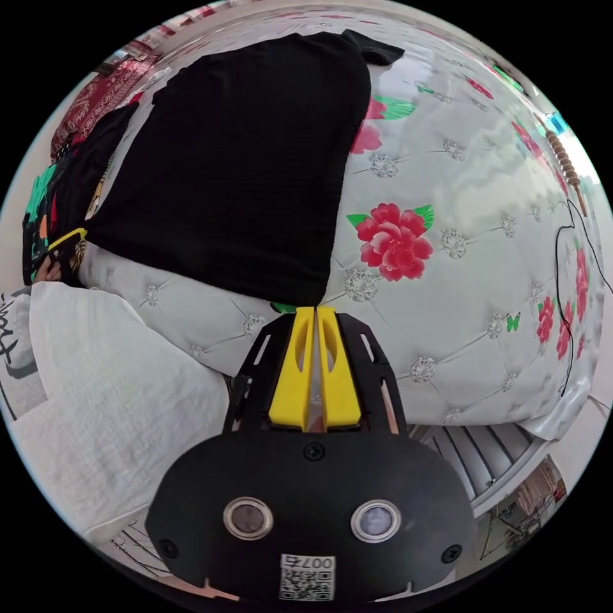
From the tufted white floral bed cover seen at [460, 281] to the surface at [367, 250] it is 0.138 m.
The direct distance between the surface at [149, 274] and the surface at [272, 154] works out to 0.303 m.
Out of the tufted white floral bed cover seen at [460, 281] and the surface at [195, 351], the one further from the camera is the surface at [195, 351].
